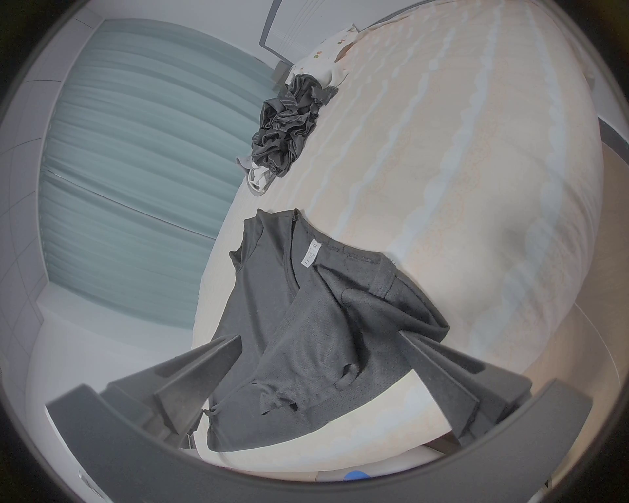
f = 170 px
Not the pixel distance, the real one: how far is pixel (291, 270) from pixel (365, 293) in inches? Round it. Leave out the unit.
5

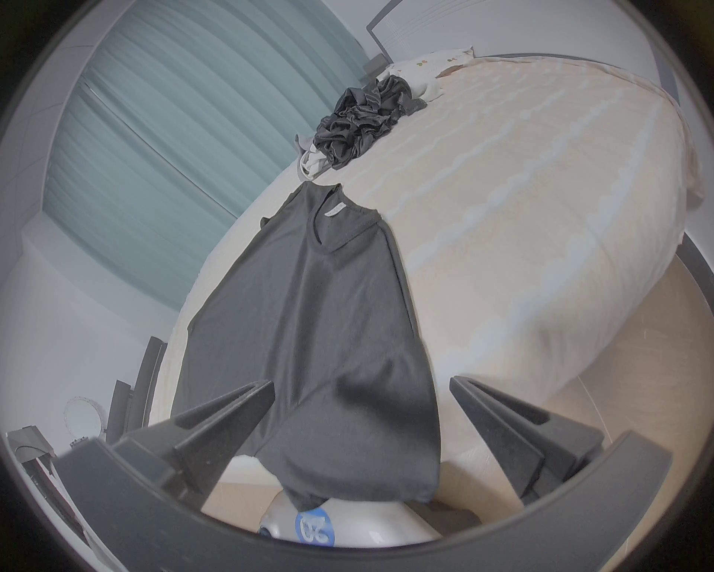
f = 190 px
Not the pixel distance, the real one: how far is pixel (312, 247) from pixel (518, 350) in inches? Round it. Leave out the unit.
9

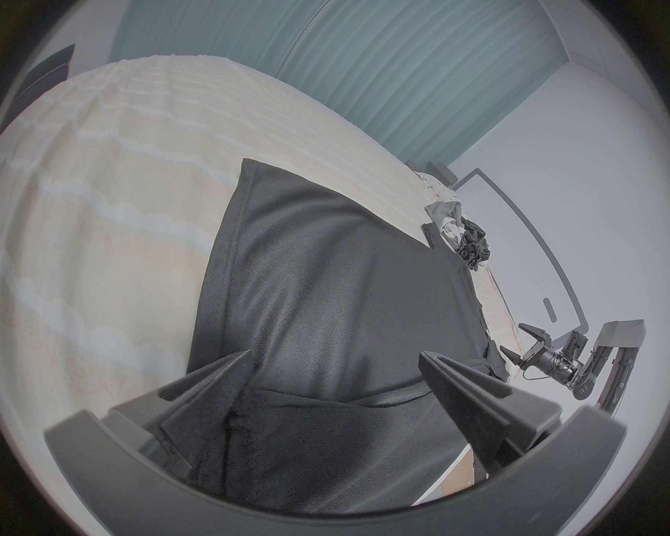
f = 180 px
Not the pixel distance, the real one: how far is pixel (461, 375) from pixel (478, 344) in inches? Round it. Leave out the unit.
14

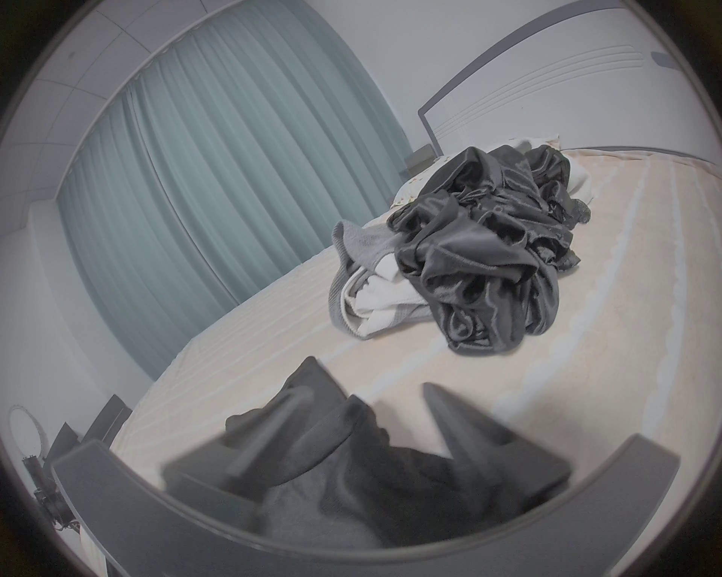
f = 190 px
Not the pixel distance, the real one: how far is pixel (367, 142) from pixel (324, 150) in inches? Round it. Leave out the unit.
13

